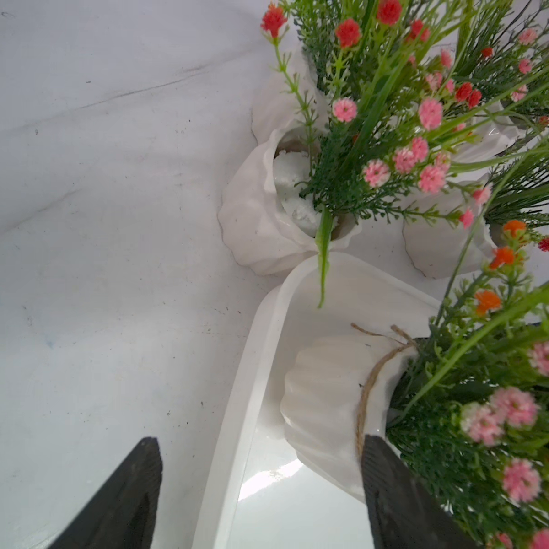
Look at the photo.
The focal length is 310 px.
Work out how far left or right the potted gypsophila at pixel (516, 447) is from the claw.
right 9.8 centimeters
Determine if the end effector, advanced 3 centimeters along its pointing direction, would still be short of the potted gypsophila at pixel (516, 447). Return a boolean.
false
